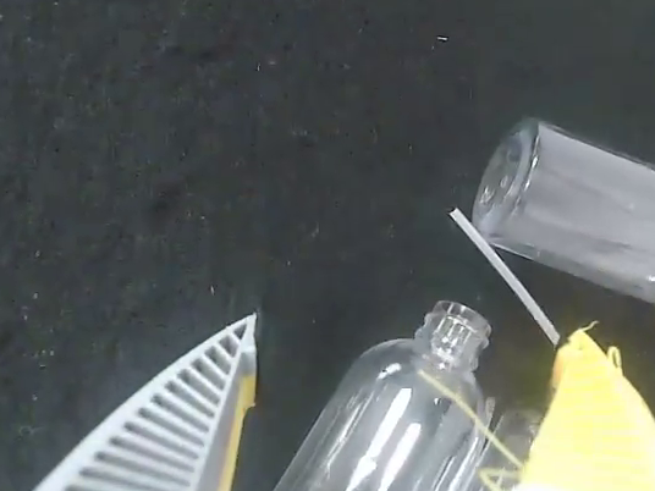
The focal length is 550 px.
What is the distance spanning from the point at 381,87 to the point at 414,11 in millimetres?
39

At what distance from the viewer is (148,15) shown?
20.5 cm

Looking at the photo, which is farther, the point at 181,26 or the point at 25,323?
the point at 181,26

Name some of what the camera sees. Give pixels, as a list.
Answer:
- uncapped clear bottle [375,457]

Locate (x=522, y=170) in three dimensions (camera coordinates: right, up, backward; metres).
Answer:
(0.058, 0.022, -0.166)

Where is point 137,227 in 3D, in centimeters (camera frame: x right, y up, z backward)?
(-6.2, 0.6, -18.0)

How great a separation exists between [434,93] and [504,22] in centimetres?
4.8

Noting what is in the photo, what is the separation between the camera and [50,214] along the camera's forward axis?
178mm

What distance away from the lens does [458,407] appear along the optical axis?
15.0 cm

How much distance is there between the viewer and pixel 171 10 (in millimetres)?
207

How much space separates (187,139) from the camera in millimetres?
193

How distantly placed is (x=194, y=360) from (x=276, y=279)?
2.82 inches

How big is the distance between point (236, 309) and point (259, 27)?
0.11m

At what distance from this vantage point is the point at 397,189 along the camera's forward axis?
199mm

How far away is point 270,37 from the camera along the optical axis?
8.29 inches

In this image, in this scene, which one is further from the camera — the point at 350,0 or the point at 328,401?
the point at 350,0

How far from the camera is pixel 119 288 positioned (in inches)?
6.83
